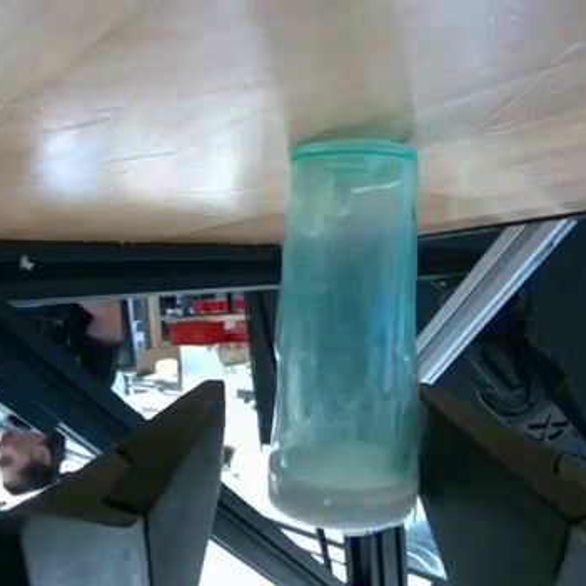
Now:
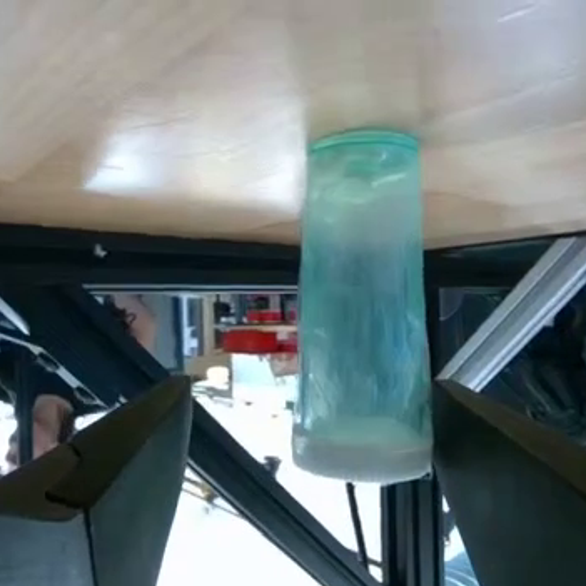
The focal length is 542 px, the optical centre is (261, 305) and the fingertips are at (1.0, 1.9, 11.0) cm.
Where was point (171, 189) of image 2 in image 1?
[107, 196]
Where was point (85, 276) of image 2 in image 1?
[13, 292]
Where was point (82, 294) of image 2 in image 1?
[9, 313]
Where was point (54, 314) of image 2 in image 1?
out of view
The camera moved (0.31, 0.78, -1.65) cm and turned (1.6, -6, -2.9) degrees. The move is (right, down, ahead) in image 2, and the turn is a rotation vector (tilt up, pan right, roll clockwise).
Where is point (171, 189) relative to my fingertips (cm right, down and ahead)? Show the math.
In image 1: (107, 196)
Lens distortion: small
Corrected for the turn = (107, 196) rotated by (-1.6, 6, 2.9) degrees = (173, 208)
Parallax in y = 208 - 189 = 19 px
Pixels from centre = 208 - 305 = -97 px
Depth = (focal length * move down - pixels from centre * move ahead) / parallax = (542 * 0.78 - (-97) * (-1.65)) / 19 = (422.76 - 160.05) / 19 = 262.71 / 19 = 13.8 cm
Right of the camera = (x - centre x) * depth / focal length = (171 - 261) * 13.8 / 542 = -2.3 cm
Down from the camera = (y - centre y) * depth / focal length = (189 - 305) * 13.8 / 542 = -3.0 cm
From the fingertips = (right, down, depth) - fingertips = (-2.3, -3.0, 13.8) - (1.0, 1.9, 11.0) = (-3.3, -4.9, 2.8) cm
Is that point where the fingertips would close? no
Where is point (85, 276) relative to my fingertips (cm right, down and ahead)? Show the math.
In image 1: (13, 292)
Lens distortion: small
Corrected for the turn = (13, 292) rotated by (-1.6, 6, 2.9) degrees = (79, 297)
Parallax in y = 297 - 276 = 21 px
Pixels from centre = 297 - 305 = -8 px
Depth = (focal length * move down - pixels from centre * move ahead) / parallax = (542 * 0.78 - (-8) * (-1.65)) / 21 = (422.76 - 13.2) / 21 = 409.56 / 21 = 19.5 cm
Right of the camera = (x - centre x) * depth / focal length = (85 - 261) * 19.5 / 542 = -6.3 cm
Down from the camera = (y - centre y) * depth / focal length = (276 - 305) * 19.5 / 542 = -1.0 cm
From the fingertips = (right, down, depth) - fingertips = (-6.3, -1.0, 19.5) - (1.0, 1.9, 11.0) = (-7.3, -2.9, 8.5) cm
Is that point where the fingertips would close? no
